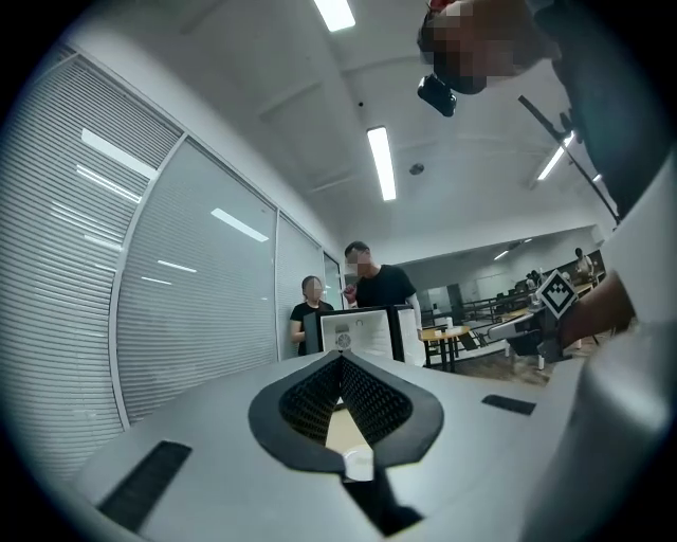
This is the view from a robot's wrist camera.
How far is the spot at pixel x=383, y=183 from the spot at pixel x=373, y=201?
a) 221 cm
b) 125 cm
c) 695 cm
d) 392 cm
b) 125 cm
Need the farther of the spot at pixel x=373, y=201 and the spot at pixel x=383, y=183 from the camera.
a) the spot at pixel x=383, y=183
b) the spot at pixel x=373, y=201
b) the spot at pixel x=373, y=201
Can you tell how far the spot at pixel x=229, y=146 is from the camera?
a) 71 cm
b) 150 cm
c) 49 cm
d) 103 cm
d) 103 cm
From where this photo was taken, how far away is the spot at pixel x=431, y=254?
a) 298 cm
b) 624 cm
a) 298 cm
